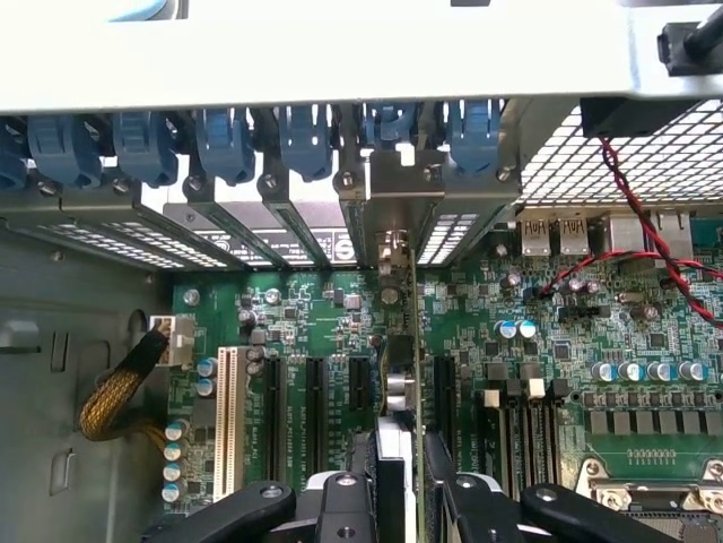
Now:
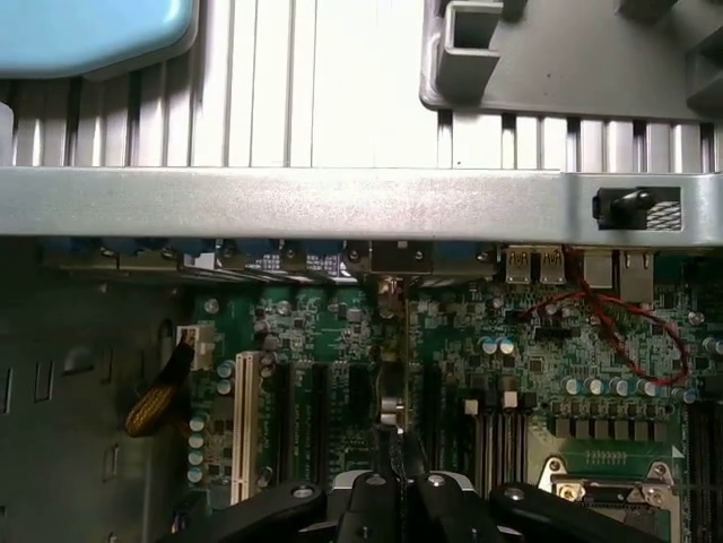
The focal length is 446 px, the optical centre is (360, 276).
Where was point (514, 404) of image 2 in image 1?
[541, 393]
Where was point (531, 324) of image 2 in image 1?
[553, 304]
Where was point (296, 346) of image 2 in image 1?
[288, 339]
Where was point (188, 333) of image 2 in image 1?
[162, 322]
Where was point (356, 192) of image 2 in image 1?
[345, 40]
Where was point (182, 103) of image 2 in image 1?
hidden
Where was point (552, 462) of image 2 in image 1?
[590, 464]
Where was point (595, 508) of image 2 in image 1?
[645, 518]
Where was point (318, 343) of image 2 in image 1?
[312, 334]
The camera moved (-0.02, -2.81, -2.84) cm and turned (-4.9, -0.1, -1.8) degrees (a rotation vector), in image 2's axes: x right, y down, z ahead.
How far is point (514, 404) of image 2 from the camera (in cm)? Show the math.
Match in image 1: (541, 393)
Lens distortion: small
With the camera's turn undone = (541, 393) rotated by (4.9, 0.1, 1.8) degrees = (535, 359)
Parallax in y = 359 - 404 = -45 px
Pixels from centre = 359 - 276 = 83 px
Depth = (focal length * move down - pixels from centre * move ahead) / parallax = (446 * (-2.81) - 83 * (-2.84)) / (-45) = (-1253.26 - (-235.72)) / (-45) = -1017.54 / (-45) = 22.6 cm
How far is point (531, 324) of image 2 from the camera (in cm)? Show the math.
Match in image 1: (553, 304)
Lens distortion: small
With the camera's turn undone = (553, 304) rotated by (4.9, 0.1, 1.8) degrees = (553, 272)
Parallax in y = 272 - 324 = -52 px
Pixels from centre = 272 - 276 = -4 px
Depth = (focal length * move down - pixels from centre * move ahead) / parallax = (446 * (-2.81) - (-4) * (-2.84)) / (-52) = (-1253.26 - 11.36) / (-52) = -1264.62 / (-52) = 24.3 cm
